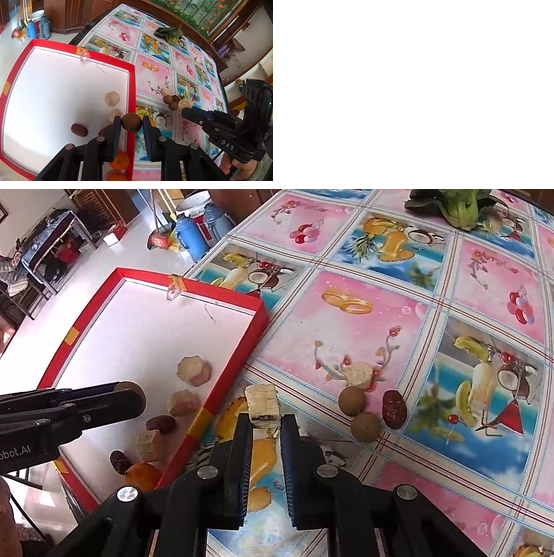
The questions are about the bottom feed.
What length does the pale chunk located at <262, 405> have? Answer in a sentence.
The actual length of the pale chunk located at <262, 405> is close to 22 mm.

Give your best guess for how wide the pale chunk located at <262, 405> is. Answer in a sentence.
The width across the pale chunk located at <262, 405> works out to 14 mm.

